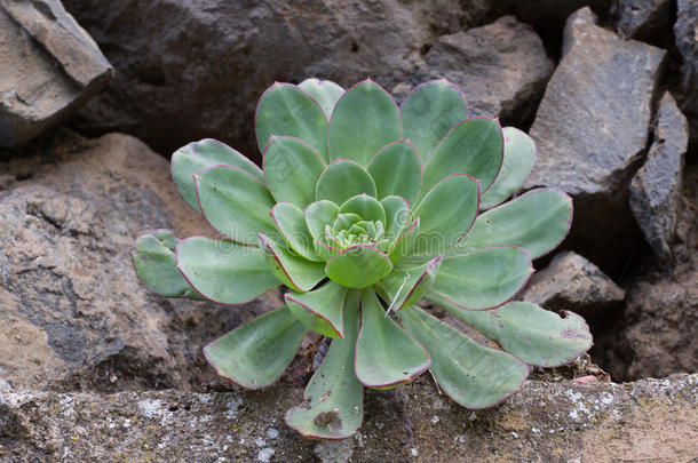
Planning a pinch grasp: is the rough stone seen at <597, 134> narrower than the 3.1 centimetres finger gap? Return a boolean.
False
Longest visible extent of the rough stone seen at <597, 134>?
Around 17 centimetres.
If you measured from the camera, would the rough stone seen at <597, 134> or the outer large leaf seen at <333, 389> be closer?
The outer large leaf.
